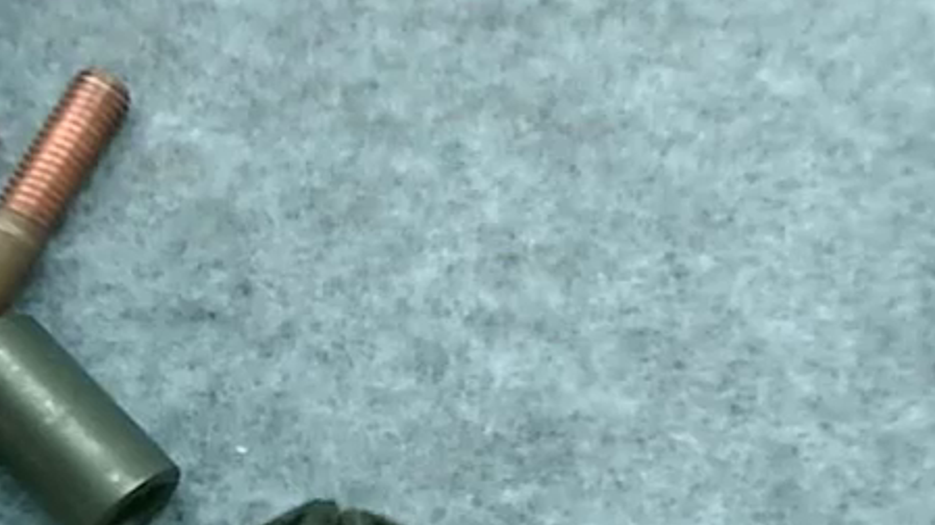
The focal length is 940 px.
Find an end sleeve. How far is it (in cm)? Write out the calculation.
Pixel: (55, 421)
Edge pixels: (12, 471), (100, 386)
Size in pixels = sqrt((100 - 12)**2 + (471 - 386)**2) = 122 px
Real size ~ 1.7 cm
Depth = focal length * real size / size in pixels = 940 * 1.7 / 122 = 13.1 cm
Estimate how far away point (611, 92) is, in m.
0.148
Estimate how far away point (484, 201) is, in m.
0.147
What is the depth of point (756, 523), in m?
0.135
